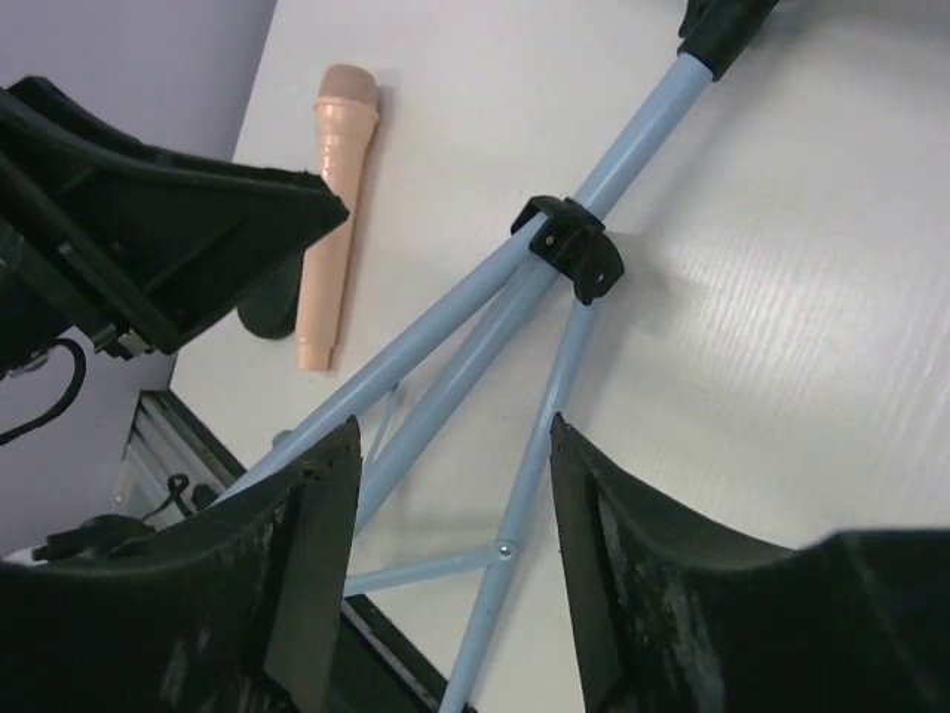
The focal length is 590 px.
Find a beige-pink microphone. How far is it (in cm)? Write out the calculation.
Pixel: (345, 110)
Edge pixels: (323, 370), (350, 65)
Size in the image = √((350 - 323)² + (370 - 65)²) = 306 px
True size ≈ 23.0 cm
Depth = focal length · true size / size in the image = 590 · 23.0 / 306 = 44.3 cm
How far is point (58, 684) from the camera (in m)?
0.047
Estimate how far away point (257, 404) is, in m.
0.533
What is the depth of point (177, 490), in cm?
54.9
